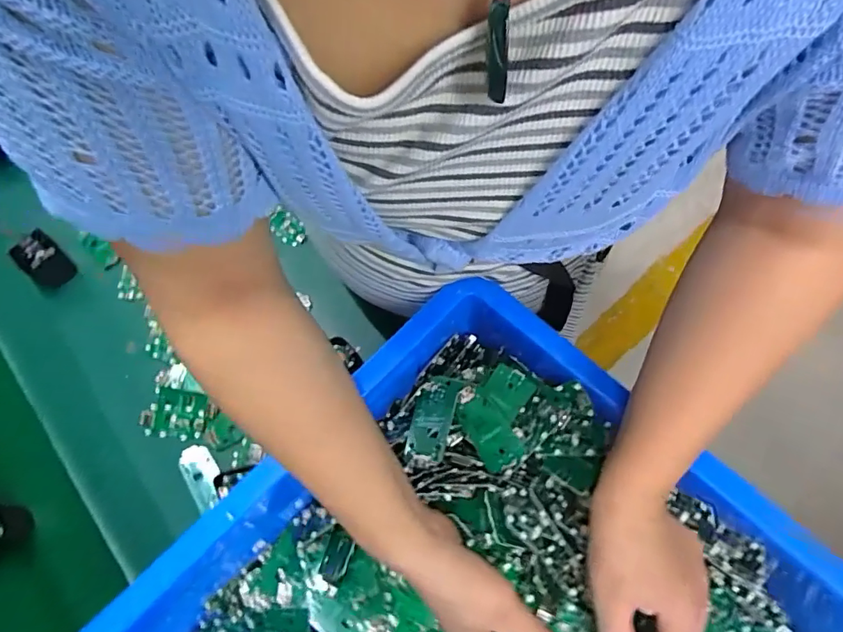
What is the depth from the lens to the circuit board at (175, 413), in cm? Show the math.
Edge pixels: (139, 417), (211, 417)
Physical size parallel to the image plane: about 7.2 cm
Size in the image = 211 - 139 = 72 px
Focal length: about 500 px
Distance from the camera = focal length * physical size / size in the image = 500 * 7.2 / 72 = 50.0 cm
